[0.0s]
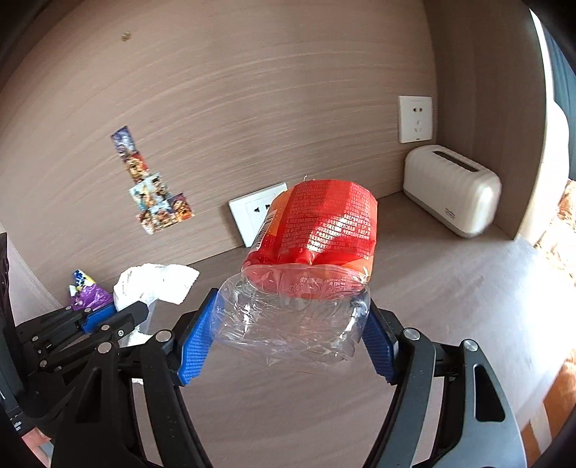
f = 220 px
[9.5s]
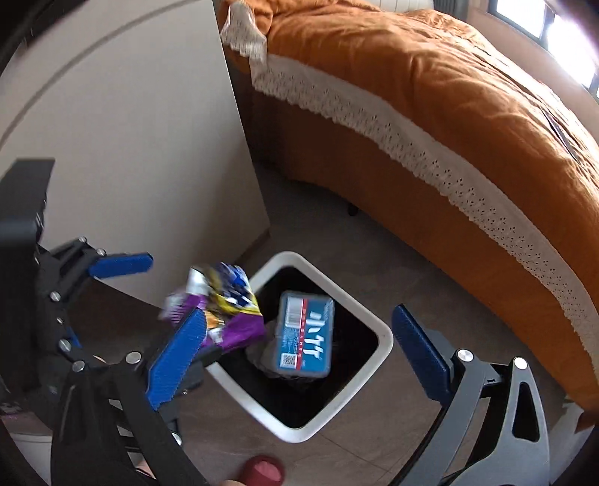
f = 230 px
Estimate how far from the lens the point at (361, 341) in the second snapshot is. 29.3 centimeters
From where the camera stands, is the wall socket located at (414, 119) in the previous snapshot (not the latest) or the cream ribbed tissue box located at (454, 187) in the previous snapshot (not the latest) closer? the cream ribbed tissue box
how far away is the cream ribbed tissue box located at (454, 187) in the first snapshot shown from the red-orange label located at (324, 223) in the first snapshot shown 27.8 centimeters
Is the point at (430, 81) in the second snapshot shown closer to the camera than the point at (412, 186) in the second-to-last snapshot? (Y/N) Y
